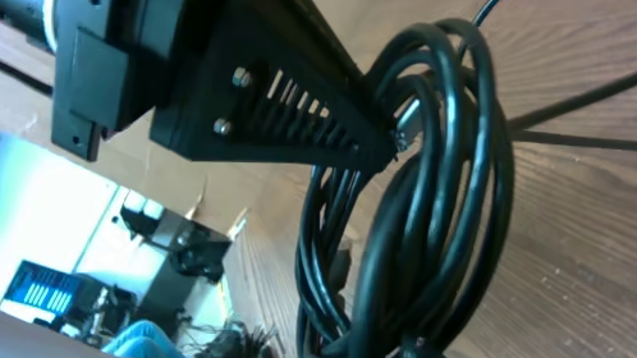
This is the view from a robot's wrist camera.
As seen in the photo, which lies farther from the camera: the coil at <438, 196> or the spot at <235, 271>? Answer: the spot at <235, 271>
What's the camera's distance to the spot at <5, 101>, in inches? Roughly is fine. Answer: ~31 inches
Which is further into the scene, the spot at <221, 188> or the spot at <163, 261>? Answer: the spot at <163, 261>
Tell me the distance from the viewpoint to the spot at <257, 304>. Give it in inches. Roughly is fine. Answer: ~26 inches
How far is the coil at <438, 196> located from the spot at <163, 261>, in inches? Roughly is fine. Answer: ~183 inches
The spot at <169, 294> or the spot at <358, 54>, which one's closer? Answer: the spot at <358, 54>
Estimate, in the real 3D scene, the distance from the spot at <169, 294> to the spot at <257, 304>. Give it in inches. Roughly is fine. Answer: ~163 inches
